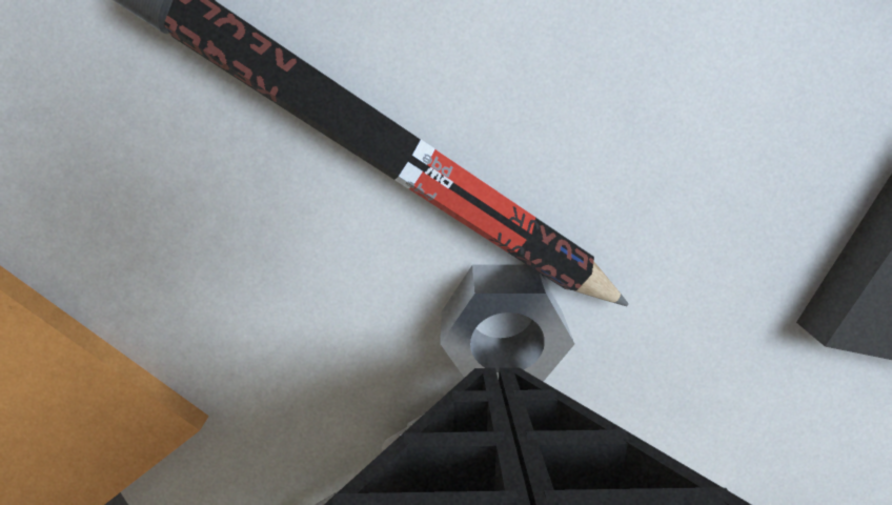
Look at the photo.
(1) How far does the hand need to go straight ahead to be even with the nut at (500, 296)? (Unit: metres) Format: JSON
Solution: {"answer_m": 0.010}
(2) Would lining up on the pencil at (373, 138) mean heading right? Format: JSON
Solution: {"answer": false}
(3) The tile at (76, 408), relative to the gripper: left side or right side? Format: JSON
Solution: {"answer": "left"}
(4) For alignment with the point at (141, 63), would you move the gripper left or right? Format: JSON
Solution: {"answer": "left"}
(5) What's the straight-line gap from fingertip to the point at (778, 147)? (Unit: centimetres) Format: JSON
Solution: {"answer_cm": 7.7}
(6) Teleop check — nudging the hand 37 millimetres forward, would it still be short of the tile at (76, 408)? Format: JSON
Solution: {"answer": false}
